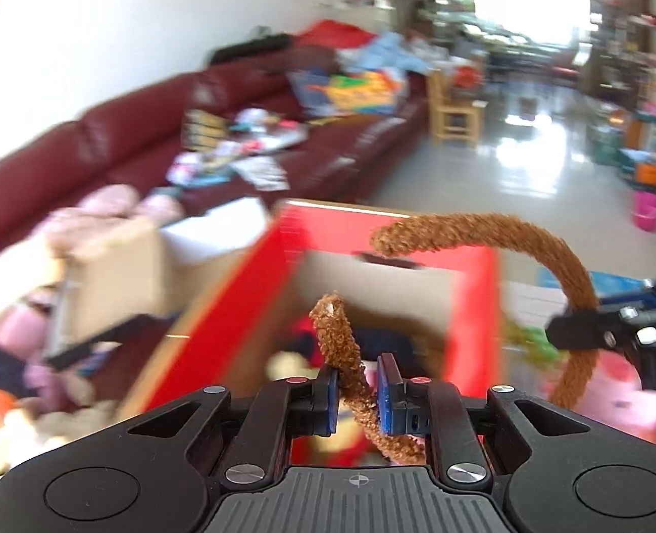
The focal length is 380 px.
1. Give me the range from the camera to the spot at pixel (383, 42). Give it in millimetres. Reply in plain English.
Roughly 1980 mm from the viewpoint.
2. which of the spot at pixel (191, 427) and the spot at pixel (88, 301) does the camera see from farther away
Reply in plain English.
The spot at pixel (88, 301), I'd say.
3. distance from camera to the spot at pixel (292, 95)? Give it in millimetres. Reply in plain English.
It's 1822 mm away.
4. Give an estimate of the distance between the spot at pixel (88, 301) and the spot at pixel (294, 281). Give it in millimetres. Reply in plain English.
I get 421 mm.
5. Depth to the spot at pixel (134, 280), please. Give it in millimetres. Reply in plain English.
It's roughly 604 mm from the lens.
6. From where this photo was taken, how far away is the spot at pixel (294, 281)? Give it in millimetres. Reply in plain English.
Close to 458 mm.
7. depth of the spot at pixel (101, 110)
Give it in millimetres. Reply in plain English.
The camera is 1107 mm from the spot at pixel (101, 110).
